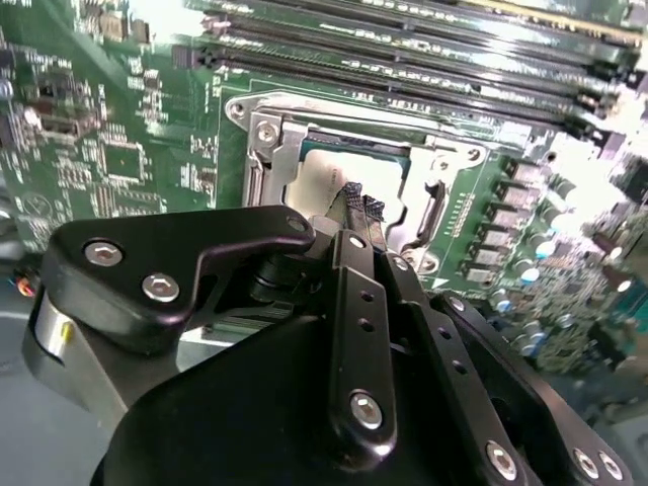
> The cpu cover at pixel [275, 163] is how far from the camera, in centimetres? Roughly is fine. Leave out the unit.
16
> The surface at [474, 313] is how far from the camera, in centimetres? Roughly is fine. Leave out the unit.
12
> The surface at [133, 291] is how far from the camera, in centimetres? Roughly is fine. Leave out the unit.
7
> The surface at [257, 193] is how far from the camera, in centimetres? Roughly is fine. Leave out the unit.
16
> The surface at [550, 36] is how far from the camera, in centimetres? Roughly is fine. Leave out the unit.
13
